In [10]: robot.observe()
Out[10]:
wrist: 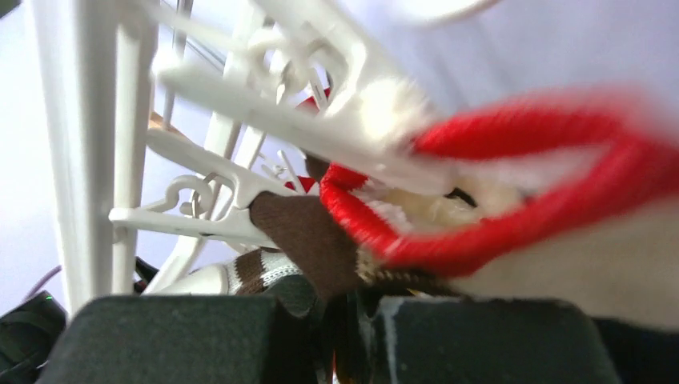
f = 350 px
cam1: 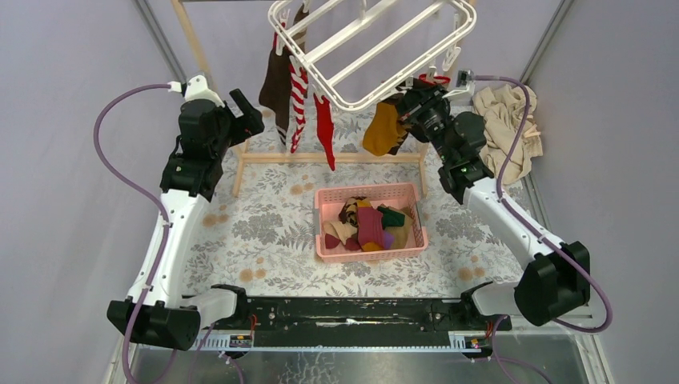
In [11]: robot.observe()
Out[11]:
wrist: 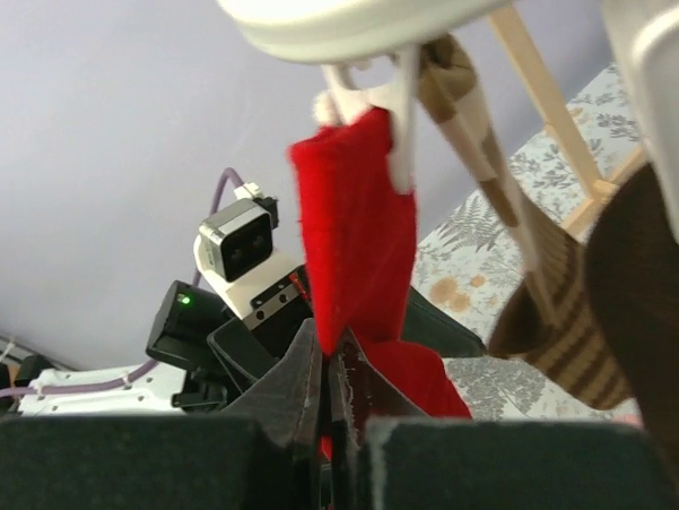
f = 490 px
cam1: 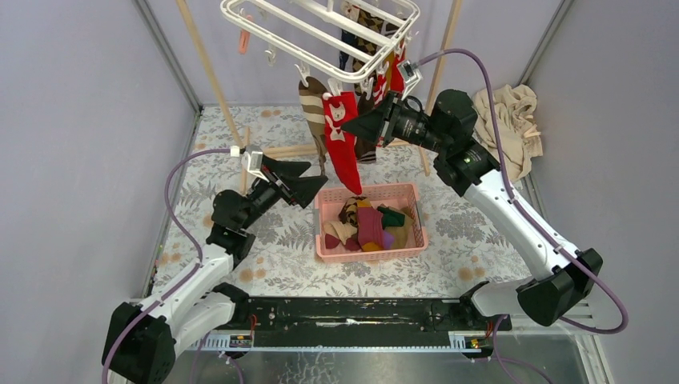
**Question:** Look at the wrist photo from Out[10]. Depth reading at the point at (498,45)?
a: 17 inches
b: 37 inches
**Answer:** a

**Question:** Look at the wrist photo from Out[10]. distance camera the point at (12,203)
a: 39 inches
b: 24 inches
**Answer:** b

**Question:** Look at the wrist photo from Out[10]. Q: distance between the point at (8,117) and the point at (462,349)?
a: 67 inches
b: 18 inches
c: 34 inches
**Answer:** c

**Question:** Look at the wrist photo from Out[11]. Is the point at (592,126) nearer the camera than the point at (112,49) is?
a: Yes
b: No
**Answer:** b

